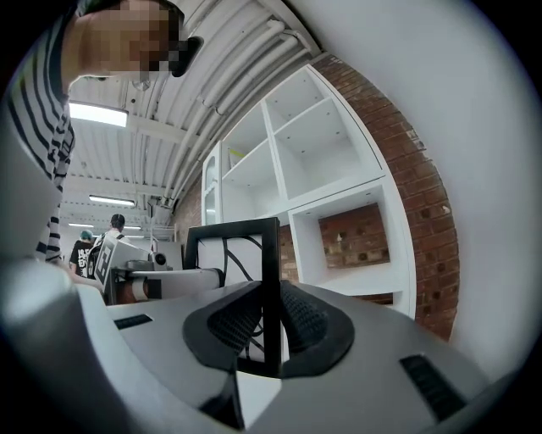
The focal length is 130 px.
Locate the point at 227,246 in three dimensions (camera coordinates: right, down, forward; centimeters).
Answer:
(-4.6, 3.3, 12.7)

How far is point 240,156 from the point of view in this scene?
34.18 inches

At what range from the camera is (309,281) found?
0.366 meters

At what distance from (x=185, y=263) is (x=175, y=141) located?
2.176 meters

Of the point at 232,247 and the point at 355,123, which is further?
the point at 355,123

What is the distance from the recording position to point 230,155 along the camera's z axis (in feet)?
2.682

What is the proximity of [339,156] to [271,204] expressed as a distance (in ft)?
1.504

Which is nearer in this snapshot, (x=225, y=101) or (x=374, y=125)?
(x=374, y=125)

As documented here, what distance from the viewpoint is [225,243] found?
0.128m

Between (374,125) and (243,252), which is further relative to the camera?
(374,125)

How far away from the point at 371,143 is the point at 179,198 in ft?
12.567

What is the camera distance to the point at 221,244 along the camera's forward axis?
5.08 inches

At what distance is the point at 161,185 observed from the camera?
2.648 meters

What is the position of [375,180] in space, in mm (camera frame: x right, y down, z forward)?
(248, -82, 248)

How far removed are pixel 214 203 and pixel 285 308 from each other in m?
0.791

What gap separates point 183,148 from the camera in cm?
141.4

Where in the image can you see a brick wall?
[415,195]

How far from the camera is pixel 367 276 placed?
0.312 metres
